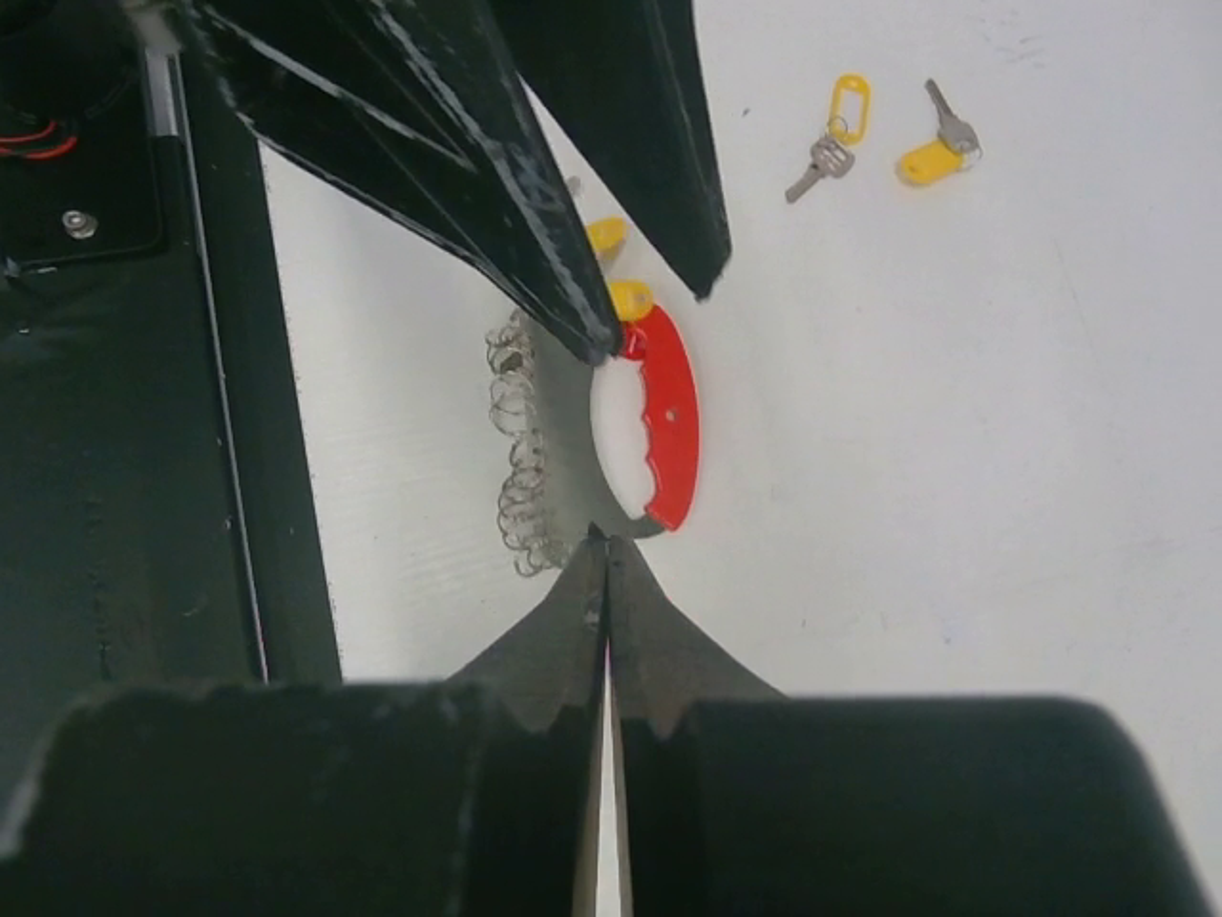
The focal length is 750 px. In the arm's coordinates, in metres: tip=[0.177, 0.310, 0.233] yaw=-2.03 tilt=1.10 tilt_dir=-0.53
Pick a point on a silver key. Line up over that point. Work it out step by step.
Silver key: at (833, 161)
Where the gripper would land: (547, 601)
Gap right in the picture ~ 0.162 m
Gap up in the picture ~ 0.255 m
Picture right, in the arm's axes = (cos(yaw), sin(yaw)) = (cos(-2.03), sin(-2.03)) = (-0.443, -0.896)
Picture up, in the arm's axes = (-sin(yaw), cos(yaw)) = (0.896, -0.443)
Move = gap right * picture right + gap up * picture up = 0.162 * (-0.443, -0.896) + 0.255 * (0.896, -0.443) = (0.157, -0.258) m
Goal = tip + move = (0.177, 0.310) + (0.157, -0.258) = (0.334, 0.052) m
Length of the move = sqrt(0.157**2 + (-0.258)**2) = 0.302 m
Lined up to begin with (within 0.02 m)? 0.302 >= 0.02, so no
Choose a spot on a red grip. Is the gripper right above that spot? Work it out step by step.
Red grip: at (655, 344)
Where the gripper would land: (547, 601)
Gap right in the picture ~ 0.053 m
Gap up in the picture ~ 0.133 m
Picture right, in the arm's axes = (cos(yaw), sin(yaw)) = (cos(-2.03), sin(-2.03)) = (-0.443, -0.896)
Picture up, in the arm's axes = (-sin(yaw), cos(yaw)) = (0.896, -0.443)
Move = gap right * picture right + gap up * picture up = 0.053 * (-0.443, -0.896) + 0.133 * (0.896, -0.443) = (0.096, -0.106) m
Goal = tip + move = (0.177, 0.310) + (0.096, -0.106) = (0.273, 0.204) m
Length of the move = sqrt(0.096**2 + (-0.106)**2) = 0.143 m
Lined up (within 0.02 m)? 0.143 >= 0.02, so no
